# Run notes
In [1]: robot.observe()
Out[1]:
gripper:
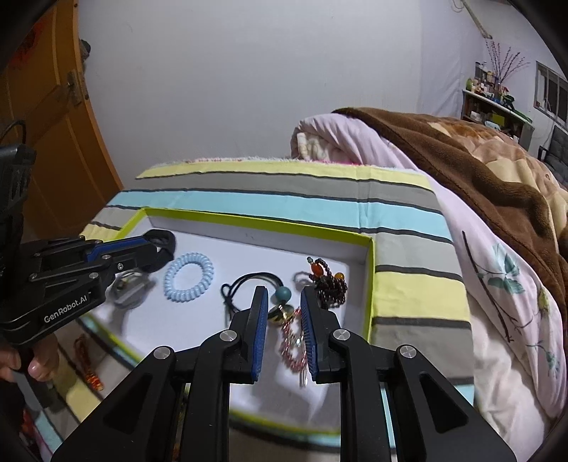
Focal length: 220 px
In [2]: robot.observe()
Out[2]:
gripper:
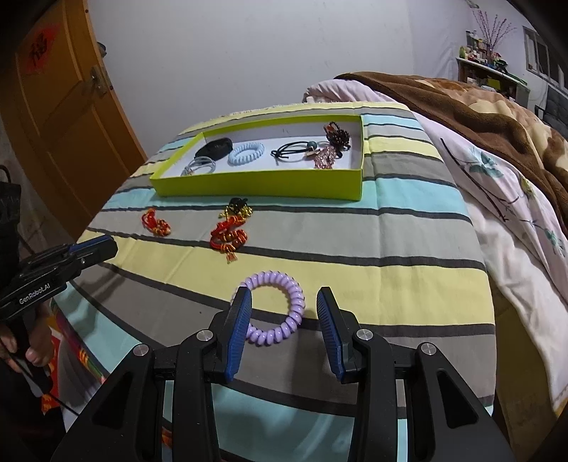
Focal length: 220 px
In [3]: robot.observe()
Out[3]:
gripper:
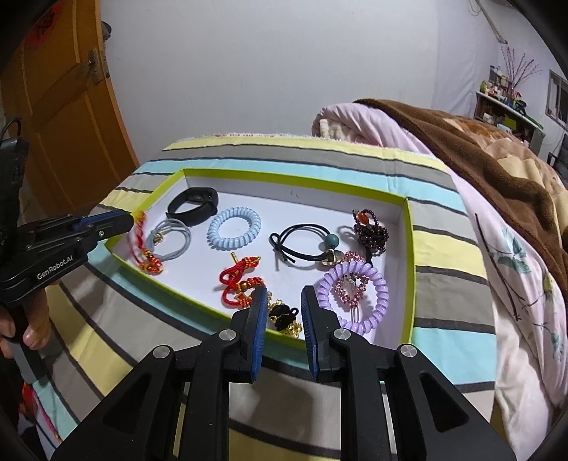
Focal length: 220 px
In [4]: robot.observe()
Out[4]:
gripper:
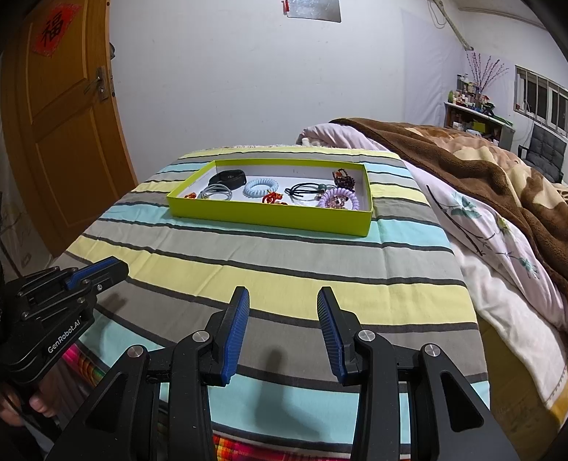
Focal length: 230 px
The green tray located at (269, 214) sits 263mm from the camera.
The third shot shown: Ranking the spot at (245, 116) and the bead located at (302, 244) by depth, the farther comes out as the spot at (245, 116).
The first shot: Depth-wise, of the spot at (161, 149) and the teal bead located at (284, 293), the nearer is the teal bead located at (284, 293).
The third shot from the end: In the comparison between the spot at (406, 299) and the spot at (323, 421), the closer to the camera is the spot at (323, 421).
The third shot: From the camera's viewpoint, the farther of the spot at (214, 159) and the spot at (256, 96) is the spot at (256, 96).
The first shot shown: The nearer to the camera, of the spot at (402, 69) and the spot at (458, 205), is the spot at (458, 205).
